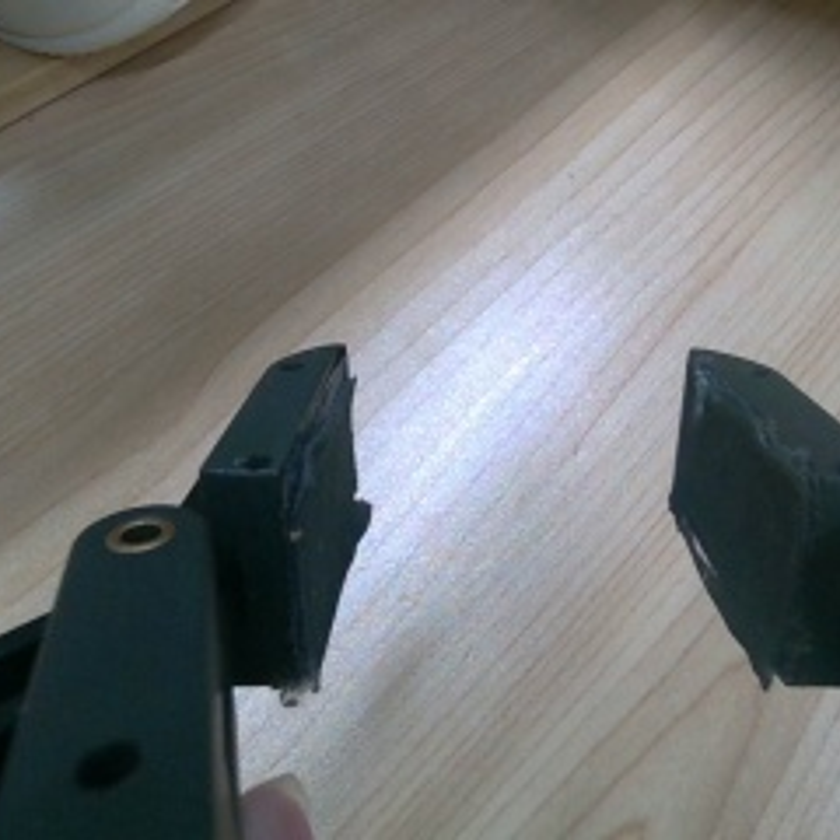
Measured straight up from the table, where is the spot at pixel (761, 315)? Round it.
0 cm

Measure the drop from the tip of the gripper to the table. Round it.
5 cm

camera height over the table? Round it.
15 cm

